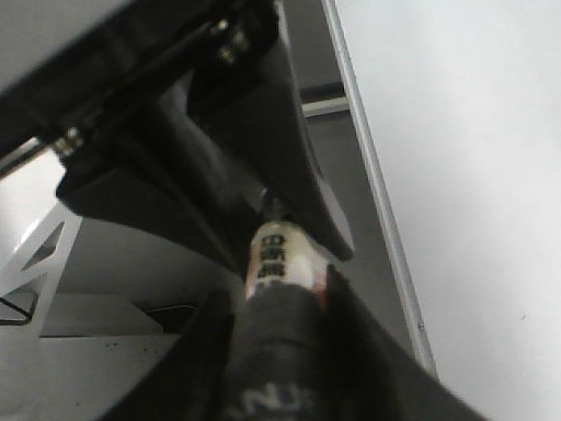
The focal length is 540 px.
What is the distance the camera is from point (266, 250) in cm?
13.6

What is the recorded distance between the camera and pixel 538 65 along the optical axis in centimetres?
35.5

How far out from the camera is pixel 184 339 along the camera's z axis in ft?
0.298

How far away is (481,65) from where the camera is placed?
1.292ft

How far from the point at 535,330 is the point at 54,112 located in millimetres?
340

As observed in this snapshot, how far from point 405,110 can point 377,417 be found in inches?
16.26

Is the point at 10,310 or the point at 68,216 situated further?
the point at 10,310

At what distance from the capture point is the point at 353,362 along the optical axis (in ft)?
0.299

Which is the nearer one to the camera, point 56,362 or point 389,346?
point 389,346

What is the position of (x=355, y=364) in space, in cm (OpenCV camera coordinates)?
(1.2, 2.5, 9.0)

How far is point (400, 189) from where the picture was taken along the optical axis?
1.524 feet

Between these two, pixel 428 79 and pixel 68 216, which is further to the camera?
pixel 68 216

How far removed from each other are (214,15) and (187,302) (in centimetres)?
113.8

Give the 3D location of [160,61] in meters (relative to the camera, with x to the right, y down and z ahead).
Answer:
(-0.025, -0.031, 0.112)

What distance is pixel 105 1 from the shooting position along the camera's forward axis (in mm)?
92

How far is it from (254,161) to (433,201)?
1.075 ft

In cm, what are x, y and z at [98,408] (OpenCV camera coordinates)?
(-21.8, 23.5, 66.0)

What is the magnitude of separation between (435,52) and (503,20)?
2.51 inches

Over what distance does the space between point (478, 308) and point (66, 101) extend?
0.355 metres

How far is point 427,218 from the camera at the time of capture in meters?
0.438

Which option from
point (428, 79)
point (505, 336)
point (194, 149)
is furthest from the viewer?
point (428, 79)

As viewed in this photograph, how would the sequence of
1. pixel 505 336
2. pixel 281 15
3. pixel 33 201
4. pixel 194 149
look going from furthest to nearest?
pixel 33 201
pixel 505 336
pixel 194 149
pixel 281 15

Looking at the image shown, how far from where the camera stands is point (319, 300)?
0.379 feet
